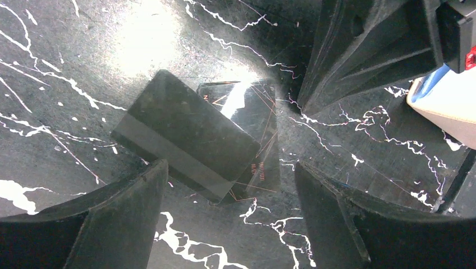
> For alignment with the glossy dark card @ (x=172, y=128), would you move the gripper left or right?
Left.
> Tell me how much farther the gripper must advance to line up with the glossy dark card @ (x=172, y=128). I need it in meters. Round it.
0.02 m.
